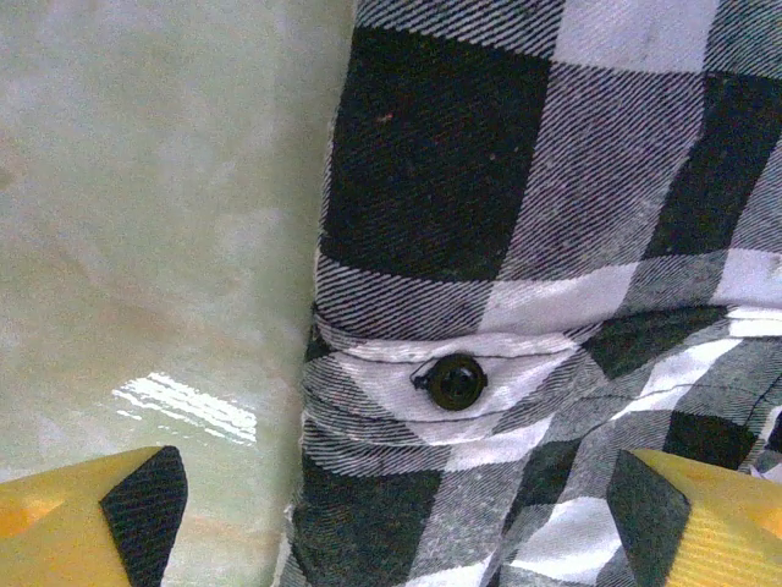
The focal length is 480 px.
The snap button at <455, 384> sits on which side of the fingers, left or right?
Pretty sure it's right.
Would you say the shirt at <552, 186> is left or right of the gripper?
Looks like right.
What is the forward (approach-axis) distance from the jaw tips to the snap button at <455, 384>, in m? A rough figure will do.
The snap button at <455, 384>: 0.01 meters.
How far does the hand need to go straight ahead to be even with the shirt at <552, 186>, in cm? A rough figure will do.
2 centimeters from the fingertips.
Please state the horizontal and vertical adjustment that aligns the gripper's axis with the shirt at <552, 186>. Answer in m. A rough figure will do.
It's 0.03 meters right and 0.05 meters up in the gripper's frame.
